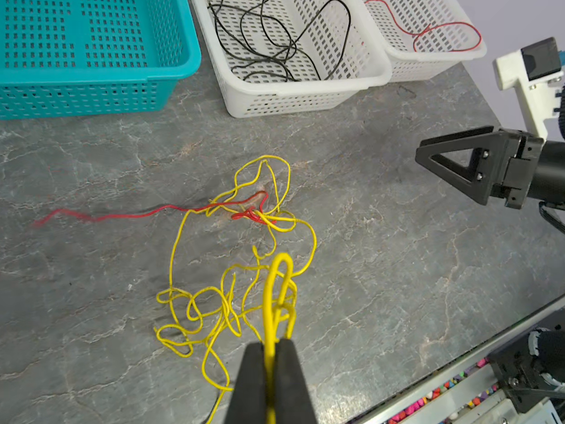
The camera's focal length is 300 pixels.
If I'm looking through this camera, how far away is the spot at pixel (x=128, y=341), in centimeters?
30.7 centimeters
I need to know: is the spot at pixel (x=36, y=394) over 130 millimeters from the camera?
yes
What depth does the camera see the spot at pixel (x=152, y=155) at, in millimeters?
378 millimeters
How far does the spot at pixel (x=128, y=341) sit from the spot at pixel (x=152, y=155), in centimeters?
20.1 centimeters
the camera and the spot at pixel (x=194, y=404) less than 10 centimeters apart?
no
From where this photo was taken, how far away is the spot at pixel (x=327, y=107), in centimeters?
50.1 centimeters
